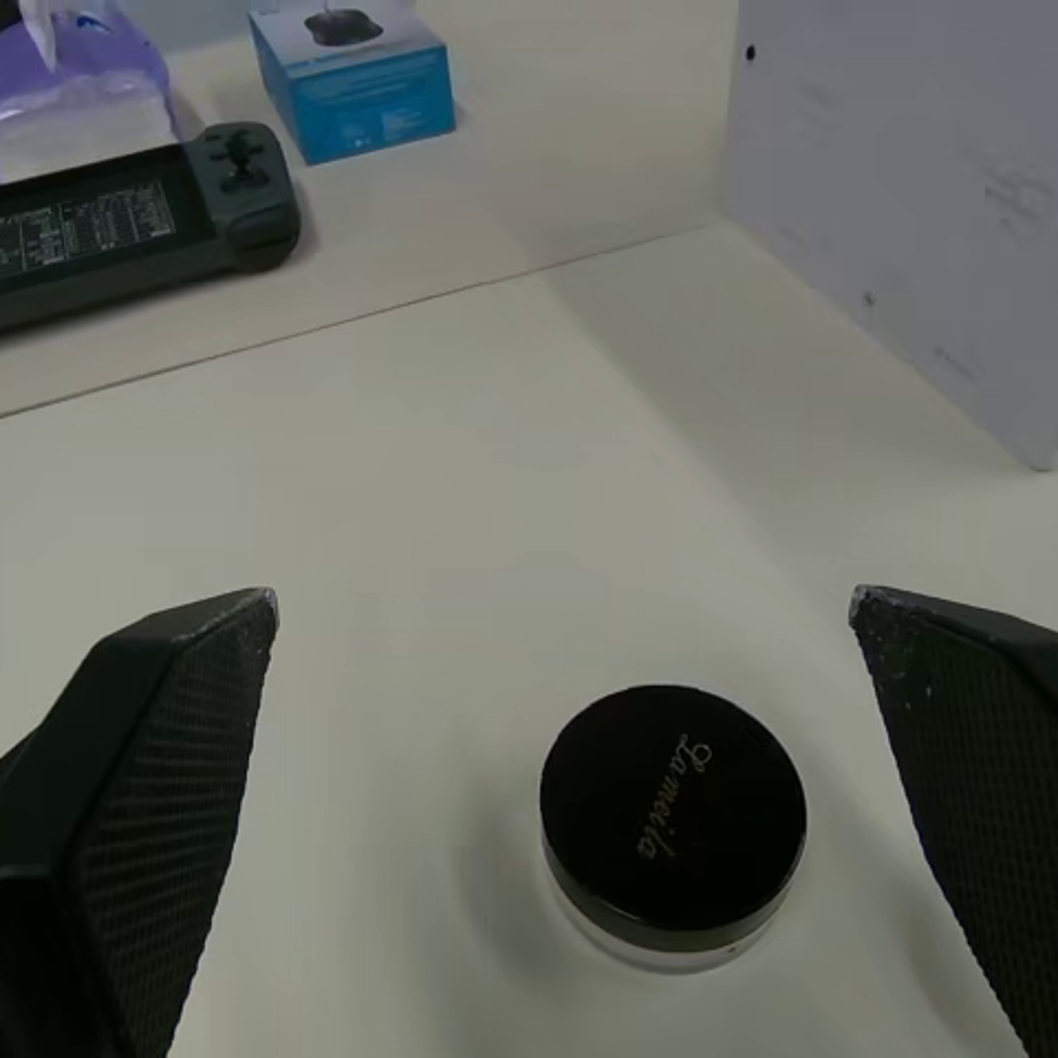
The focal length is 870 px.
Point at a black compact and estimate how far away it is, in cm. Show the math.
Location: (671, 794)
Endpoints: (673, 686), (673, 970)
Apparent size = 970 - 686 = 284 px
Real size ≈ 5.3 cm
Depth = focal length × real size / apparent size = 870 × 5.3 / 284 = 16.2 cm
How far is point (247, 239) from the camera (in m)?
0.358
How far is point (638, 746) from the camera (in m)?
0.174
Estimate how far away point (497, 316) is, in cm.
33.5
